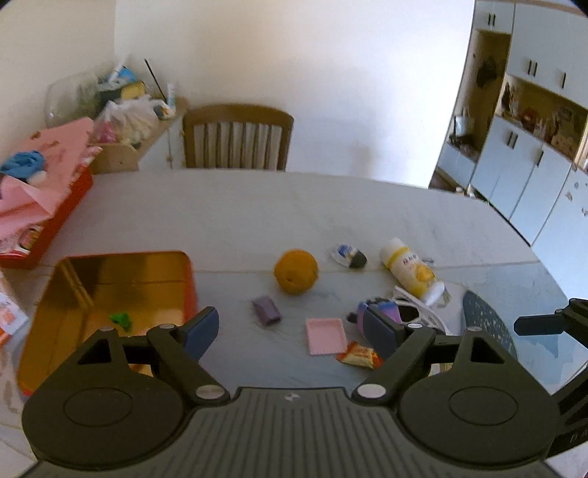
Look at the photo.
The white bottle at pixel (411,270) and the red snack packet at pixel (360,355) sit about fifteen centimetres from each other.
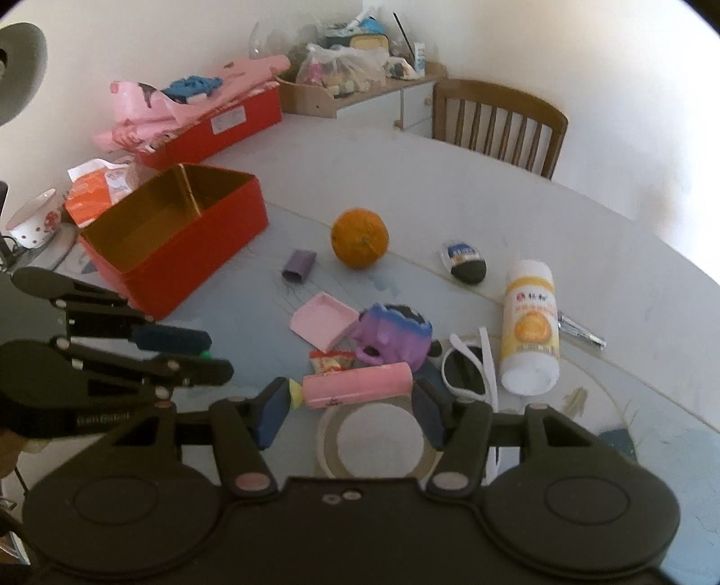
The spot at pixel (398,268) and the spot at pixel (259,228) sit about seventeen centimetres from each other.
